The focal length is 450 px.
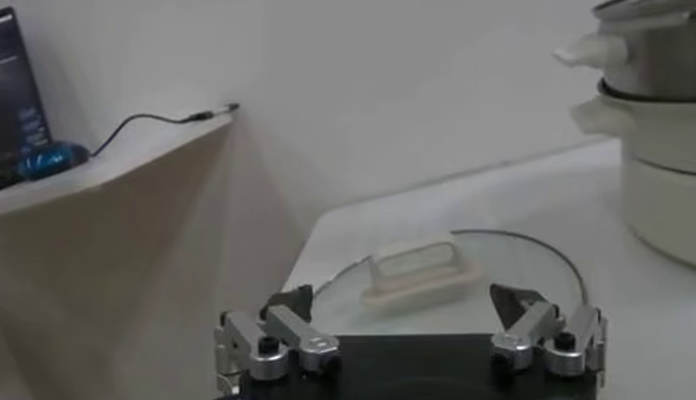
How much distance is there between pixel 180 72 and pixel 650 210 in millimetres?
716

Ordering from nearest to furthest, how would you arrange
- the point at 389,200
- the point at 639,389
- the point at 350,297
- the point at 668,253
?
the point at 639,389, the point at 668,253, the point at 350,297, the point at 389,200

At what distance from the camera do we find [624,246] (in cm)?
41.5

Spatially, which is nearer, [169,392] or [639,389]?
[639,389]

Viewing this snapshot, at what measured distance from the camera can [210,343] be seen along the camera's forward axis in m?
0.970

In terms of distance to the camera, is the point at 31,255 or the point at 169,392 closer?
the point at 31,255

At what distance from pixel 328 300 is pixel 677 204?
34.8 centimetres

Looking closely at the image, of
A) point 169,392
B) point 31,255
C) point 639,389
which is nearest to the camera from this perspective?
point 639,389

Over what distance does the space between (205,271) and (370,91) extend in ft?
1.583

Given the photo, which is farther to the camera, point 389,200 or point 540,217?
point 389,200

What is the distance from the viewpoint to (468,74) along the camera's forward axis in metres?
0.696

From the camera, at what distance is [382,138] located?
2.480ft

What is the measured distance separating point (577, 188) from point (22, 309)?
1.134 m

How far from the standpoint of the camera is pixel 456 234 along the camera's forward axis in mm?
557

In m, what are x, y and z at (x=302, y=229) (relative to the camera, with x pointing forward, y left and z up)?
(0.841, 0.083, -0.054)

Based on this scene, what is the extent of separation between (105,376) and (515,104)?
1.047m

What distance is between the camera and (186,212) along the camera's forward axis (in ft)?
2.848

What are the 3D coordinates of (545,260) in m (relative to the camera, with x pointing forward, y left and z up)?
(0.438, -0.198, -0.061)

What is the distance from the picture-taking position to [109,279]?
3.128ft

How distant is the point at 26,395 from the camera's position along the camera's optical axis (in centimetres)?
98.8

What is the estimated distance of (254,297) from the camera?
35.85 inches

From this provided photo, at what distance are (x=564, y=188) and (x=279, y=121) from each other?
466mm

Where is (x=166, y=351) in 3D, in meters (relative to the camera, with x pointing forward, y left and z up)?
(0.999, 0.391, -0.327)
